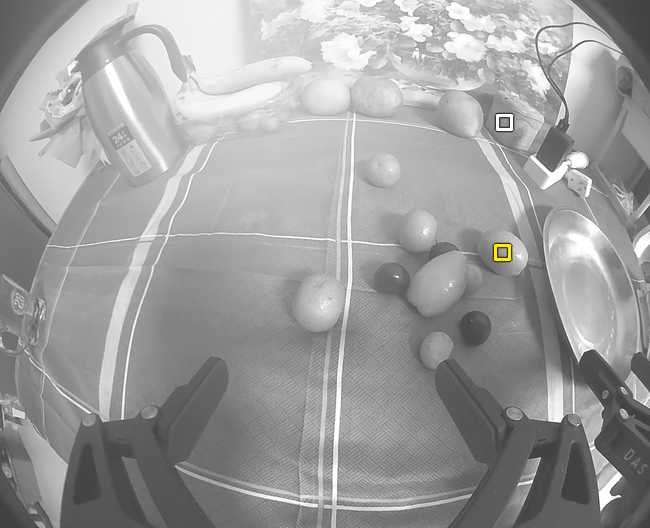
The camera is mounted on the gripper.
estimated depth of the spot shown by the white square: 26.4cm
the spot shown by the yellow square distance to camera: 17.4cm
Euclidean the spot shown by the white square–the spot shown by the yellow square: 28.9cm
